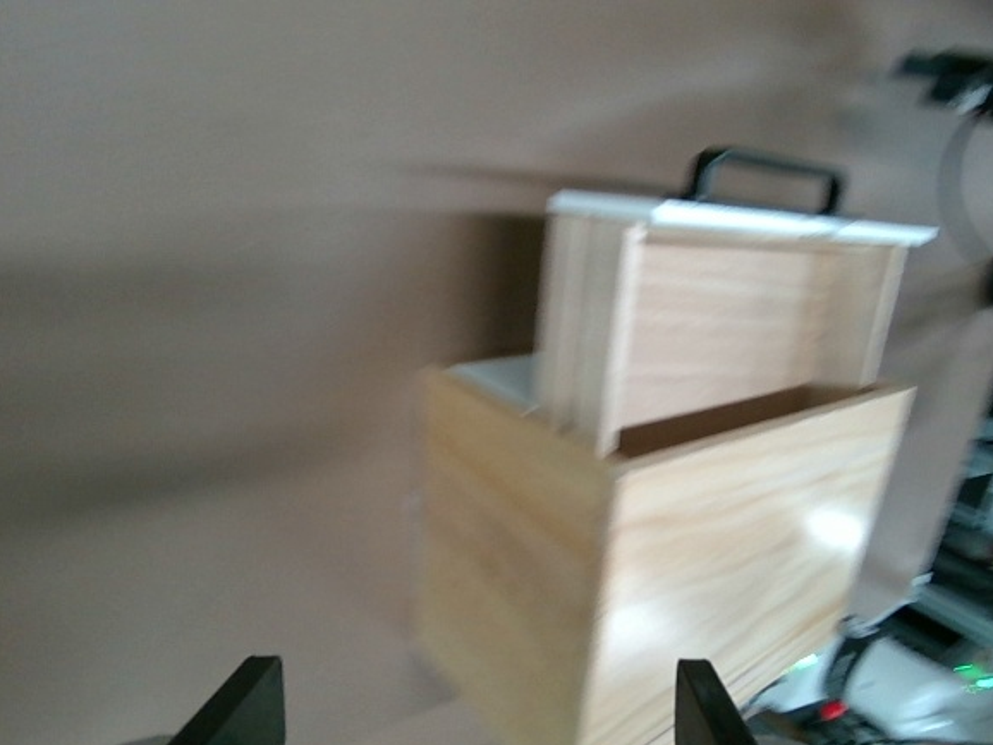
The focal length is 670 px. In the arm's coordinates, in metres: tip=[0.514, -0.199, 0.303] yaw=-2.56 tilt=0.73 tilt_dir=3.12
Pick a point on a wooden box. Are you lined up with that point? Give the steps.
Wooden box: at (615, 536)
Where the gripper would land if it went straight down: (217, 371)
Error right in the image ≈ 0.128 m
Error up in the image ≈ -0.067 m
Image right, in the arm's axes = (cos(yaw), sin(yaw)) = (cos(-2.56), sin(-2.56)) = (-0.836, -0.549)
Image up, in the arm's axes = (-sin(yaw), cos(yaw)) = (0.549, -0.836)
Move = error right × image right + error up × image up = 0.128 × (-0.836, -0.549) + (-0.067) × (0.549, -0.836) = (-0.144, -0.014) m
Target = tip + move = (0.514, -0.199) + (-0.144, -0.014) = (0.370, -0.213) m
Distance to move = √((-0.144)² + (-0.014)²) = 0.145 m
Lined up (within 0.02 m)? 0.145 ≥ 0.02, so no
